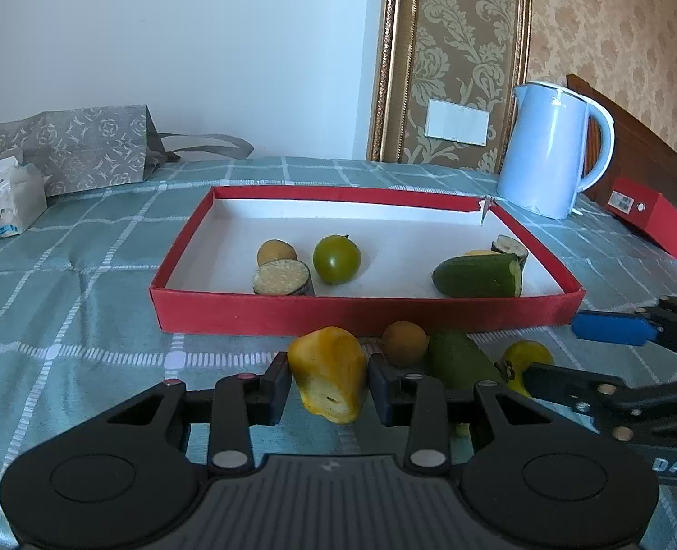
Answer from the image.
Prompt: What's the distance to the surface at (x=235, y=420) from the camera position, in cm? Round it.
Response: Its depth is about 7 centimeters.

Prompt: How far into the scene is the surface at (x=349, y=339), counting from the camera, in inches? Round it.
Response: About 6 inches.

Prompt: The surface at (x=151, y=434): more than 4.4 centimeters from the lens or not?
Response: Yes

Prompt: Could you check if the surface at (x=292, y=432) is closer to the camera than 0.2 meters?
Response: Yes

